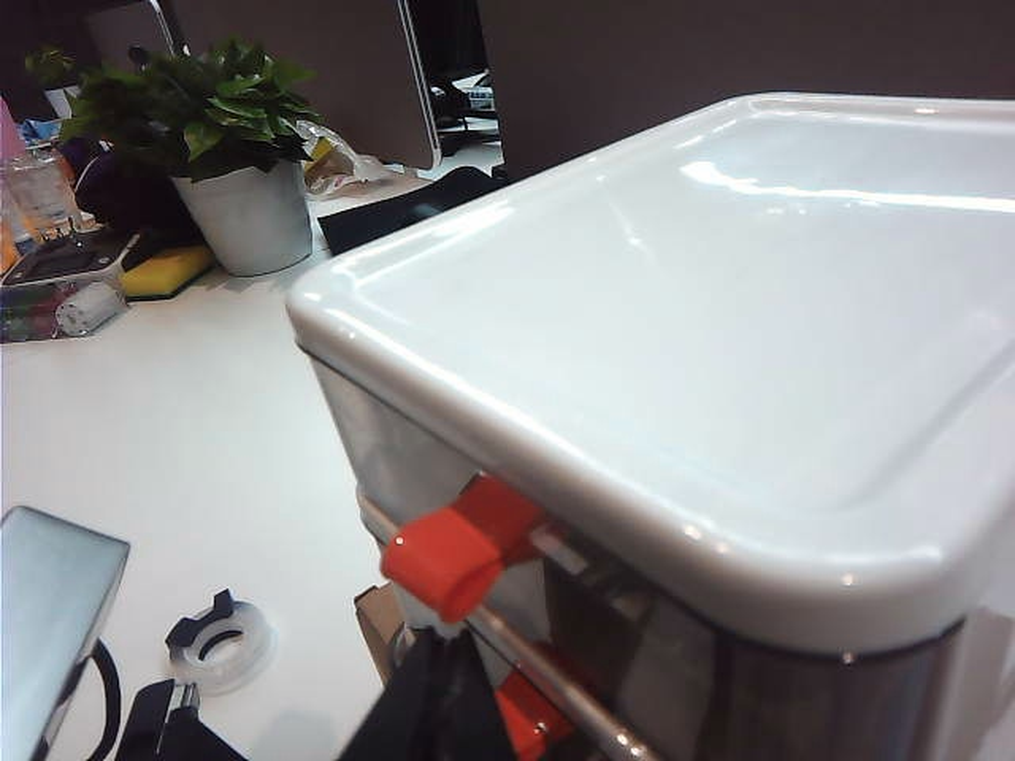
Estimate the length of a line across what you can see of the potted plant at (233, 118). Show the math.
Real size ≈ 19.0 cm
Edge pixels: (177, 187), (282, 60)
Size in pixels = √((282 - 177)² + (187 - 60)²) = 165 px
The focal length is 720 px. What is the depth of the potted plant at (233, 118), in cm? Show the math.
Distance = focal length · real size / size in pixels = 720 · 19.0 / 165 = 82.9 cm
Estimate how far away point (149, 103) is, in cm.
77.2
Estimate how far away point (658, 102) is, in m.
0.717
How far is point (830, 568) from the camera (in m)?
0.076
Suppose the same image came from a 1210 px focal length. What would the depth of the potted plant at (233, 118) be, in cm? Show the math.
Distance = focal length · real size / size in pixels = 1210 · 19.0 / 165 = 139.3 cm
